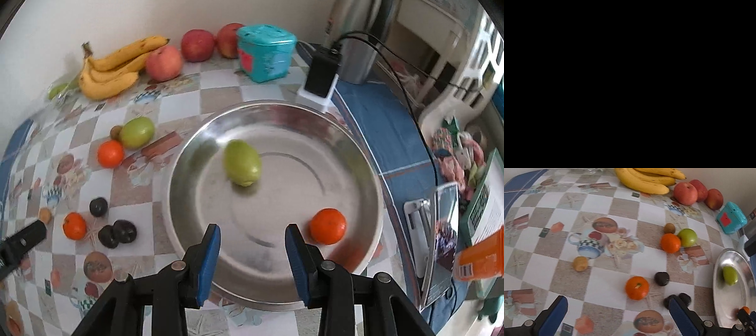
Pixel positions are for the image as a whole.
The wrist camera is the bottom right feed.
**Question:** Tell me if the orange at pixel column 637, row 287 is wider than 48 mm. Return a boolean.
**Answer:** False

